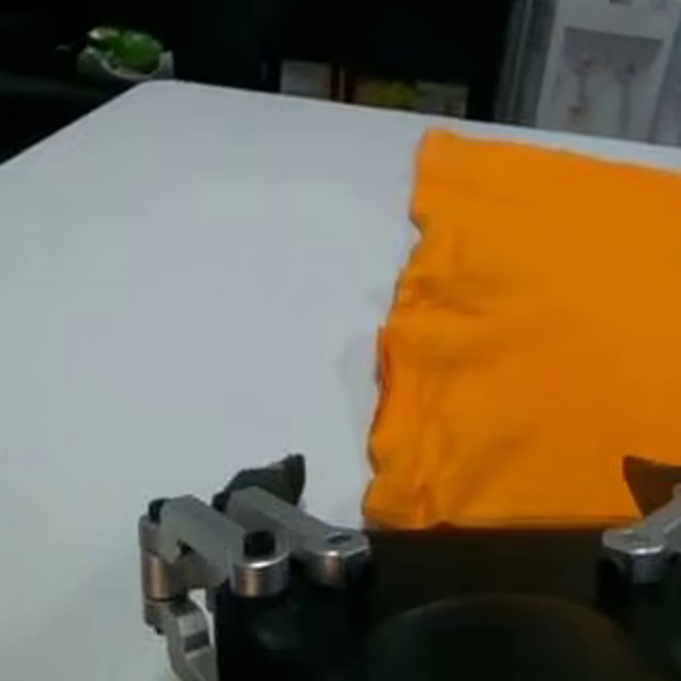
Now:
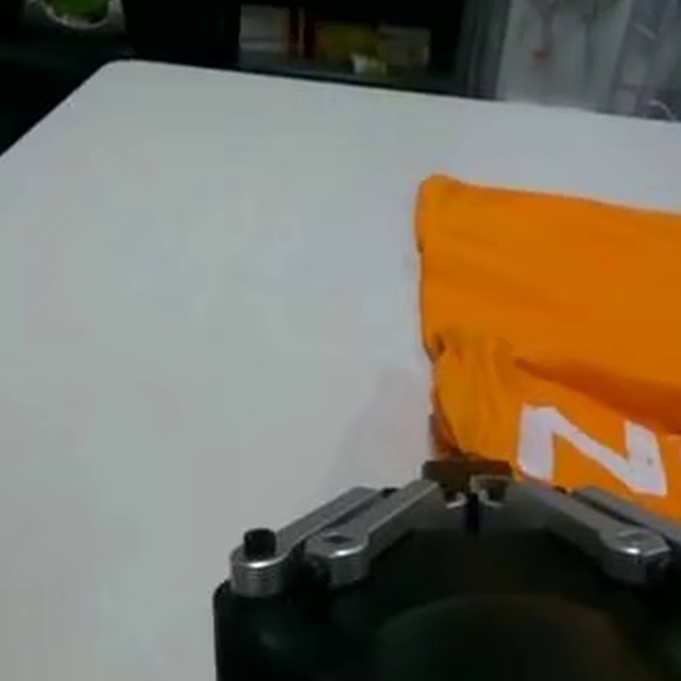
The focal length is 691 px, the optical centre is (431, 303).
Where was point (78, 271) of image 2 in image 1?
[85, 250]
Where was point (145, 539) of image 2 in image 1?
[112, 495]
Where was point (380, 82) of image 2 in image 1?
hidden
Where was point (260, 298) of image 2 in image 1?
[266, 282]
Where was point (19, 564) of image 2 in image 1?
out of view
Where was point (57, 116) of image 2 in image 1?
[88, 123]
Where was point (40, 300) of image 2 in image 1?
[43, 273]
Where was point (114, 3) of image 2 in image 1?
[165, 56]
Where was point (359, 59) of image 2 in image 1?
hidden
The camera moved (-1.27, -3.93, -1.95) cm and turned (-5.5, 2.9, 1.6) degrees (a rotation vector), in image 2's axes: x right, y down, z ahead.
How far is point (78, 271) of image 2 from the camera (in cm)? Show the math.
In image 1: (85, 250)
Lens distortion: small
With the camera's turn undone = (85, 250) rotated by (5.5, -2.9, -1.6) degrees = (33, 191)
Parallax in y = 191 − 271 = -80 px
Pixels from centre = 191 − 303 = -112 px
Depth = (focal length × move down − pixels from centre × move ahead) / parallax = (691 × (-3.93) − (-112) × (-1.95)) / (-80) = (-2715.63 − 218.4) / (-80) = -2934.03 / (-80) = 36.7 cm
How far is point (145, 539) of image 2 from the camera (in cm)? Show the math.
In image 1: (112, 495)
Lens distortion: small
With the camera's turn undone = (112, 495) rotated by (5.5, -2.9, -1.6) degrees = (81, 438)
Parallax in y = 438 − 539 = -101 px
Pixels from centre = 438 − 303 = 135 px
Depth = (focal length × move down − pixels from centre × move ahead) / parallax = (691 × (-3.93) − 135 × (-1.95)) / (-101) = (-2715.63 − (-263.25)) / (-101) = -2452.38 / (-101) = 24.3 cm
